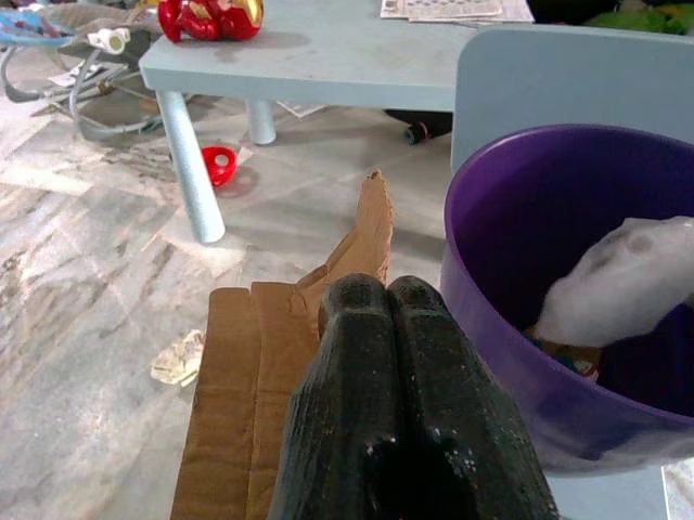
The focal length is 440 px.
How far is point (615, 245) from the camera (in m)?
0.348
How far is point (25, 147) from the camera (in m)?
1.410
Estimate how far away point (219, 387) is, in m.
0.129
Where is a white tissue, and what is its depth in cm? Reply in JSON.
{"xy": [634, 275], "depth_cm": 32.8}
